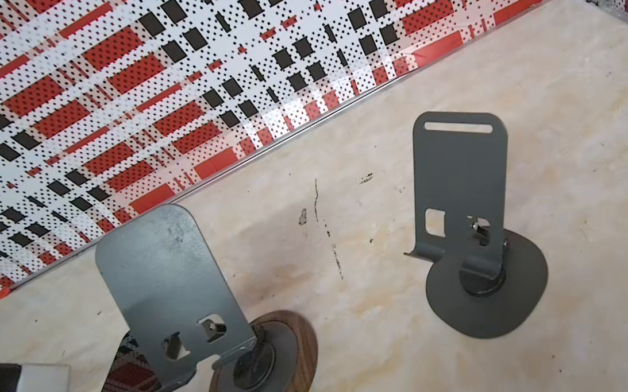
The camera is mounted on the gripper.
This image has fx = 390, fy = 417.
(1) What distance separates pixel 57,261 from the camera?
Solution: 723 mm
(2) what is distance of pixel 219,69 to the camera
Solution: 553 mm
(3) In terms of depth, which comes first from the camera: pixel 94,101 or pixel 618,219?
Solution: pixel 618,219
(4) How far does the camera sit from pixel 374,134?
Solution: 441 mm
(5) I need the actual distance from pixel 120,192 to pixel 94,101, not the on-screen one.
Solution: 138 mm
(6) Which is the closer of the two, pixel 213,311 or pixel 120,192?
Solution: pixel 213,311
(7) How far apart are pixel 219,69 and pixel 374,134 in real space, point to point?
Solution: 234 mm
